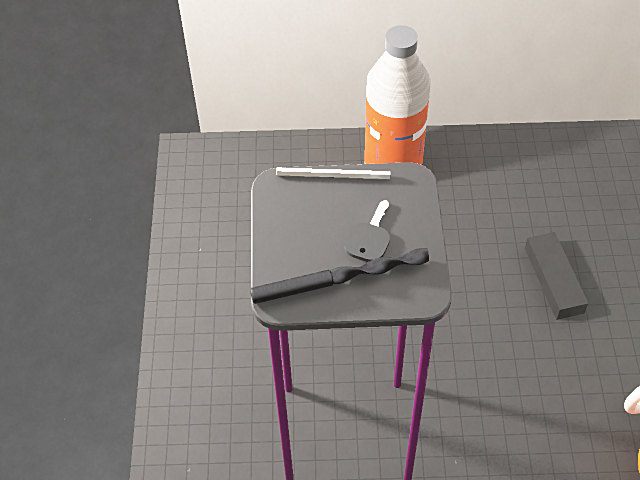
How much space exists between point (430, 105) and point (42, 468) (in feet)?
2.928

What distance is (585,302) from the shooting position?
976mm

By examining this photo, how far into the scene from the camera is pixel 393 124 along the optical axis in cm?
99.6

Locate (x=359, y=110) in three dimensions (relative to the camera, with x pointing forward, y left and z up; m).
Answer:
(1.592, -0.062, 0.203)

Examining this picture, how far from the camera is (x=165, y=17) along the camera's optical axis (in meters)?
2.362

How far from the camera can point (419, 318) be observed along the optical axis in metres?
0.629

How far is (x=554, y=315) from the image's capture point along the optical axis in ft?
3.247

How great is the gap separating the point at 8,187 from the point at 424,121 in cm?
130.0

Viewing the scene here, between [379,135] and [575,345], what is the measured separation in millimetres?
280

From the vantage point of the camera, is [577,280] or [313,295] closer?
[313,295]

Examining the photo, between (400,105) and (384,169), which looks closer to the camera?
(384,169)

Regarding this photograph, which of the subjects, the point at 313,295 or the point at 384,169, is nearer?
the point at 313,295

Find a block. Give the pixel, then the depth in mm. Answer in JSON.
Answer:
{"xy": [556, 276], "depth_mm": 993}

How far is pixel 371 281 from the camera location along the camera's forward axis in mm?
645

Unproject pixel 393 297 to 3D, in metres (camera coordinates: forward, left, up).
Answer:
(0.638, -0.046, -0.036)

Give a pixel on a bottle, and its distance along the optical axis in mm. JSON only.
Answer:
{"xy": [397, 101], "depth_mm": 970}

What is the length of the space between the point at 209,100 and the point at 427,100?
639mm

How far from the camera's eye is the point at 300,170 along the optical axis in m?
0.691

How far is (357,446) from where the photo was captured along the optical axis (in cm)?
91.5
